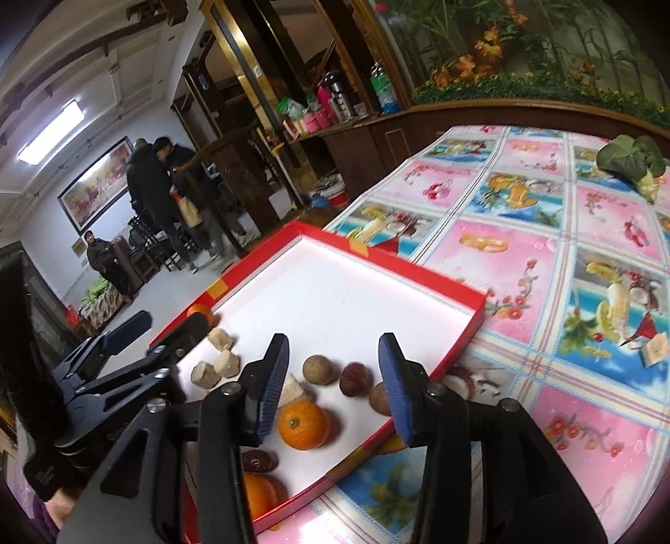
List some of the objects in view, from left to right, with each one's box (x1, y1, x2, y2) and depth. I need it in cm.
wooden chair: [174, 122, 257, 257]; 92.2 cm
red white box: [179, 222, 485, 534]; 24.0 cm
beige candy cube: [191, 361, 220, 389]; 19.7 cm
beige candy cube: [207, 328, 233, 352]; 22.6 cm
beige candy cube: [214, 349, 240, 378]; 20.1 cm
brown round nut: [242, 449, 278, 473]; 13.0 cm
orange fruit: [278, 401, 331, 450]; 12.8 cm
beige candy cube: [278, 373, 313, 408]; 15.2 cm
brown round nut: [302, 355, 333, 385]; 16.1 cm
pink thermos: [316, 82, 333, 118]; 154.2 cm
silver thermos: [323, 70, 357, 122]; 143.9 cm
brown round nut: [339, 362, 371, 397]; 15.1 cm
brown round nut: [369, 382, 392, 416]; 13.4 cm

